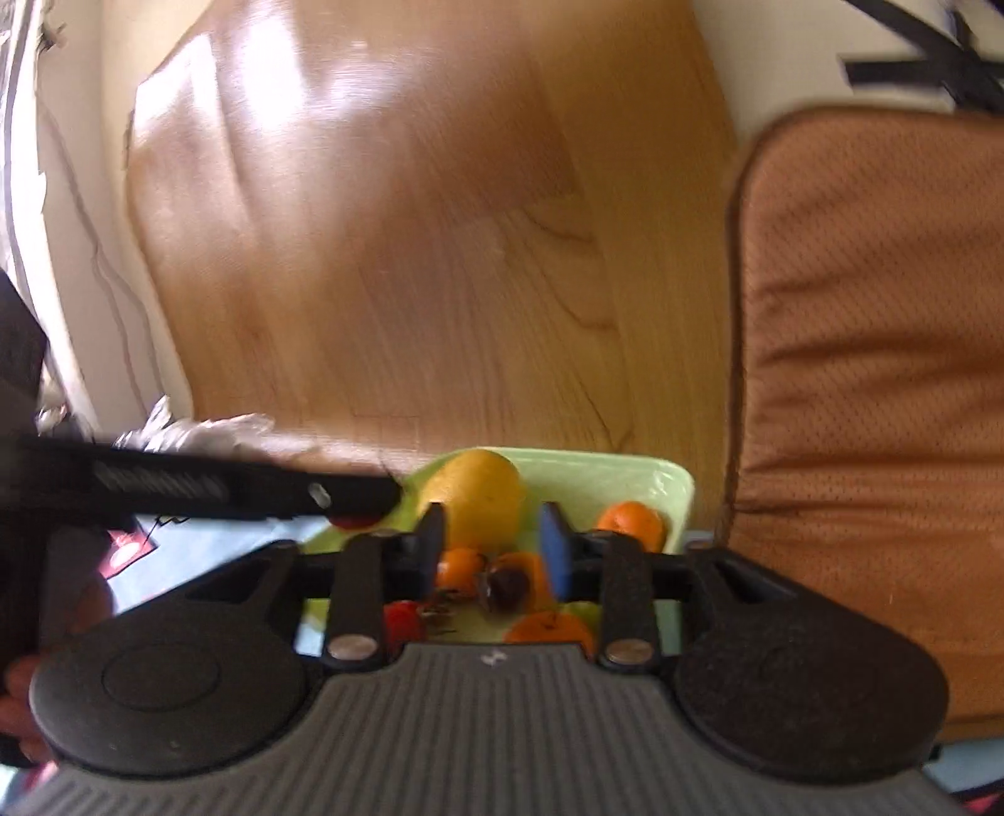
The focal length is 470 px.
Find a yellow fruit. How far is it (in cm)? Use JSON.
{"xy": [479, 488], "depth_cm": 24.9}
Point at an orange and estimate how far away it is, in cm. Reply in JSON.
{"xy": [635, 520], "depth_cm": 22.5}
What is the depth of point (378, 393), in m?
0.403
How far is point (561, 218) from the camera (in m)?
0.252
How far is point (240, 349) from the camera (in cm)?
50.4
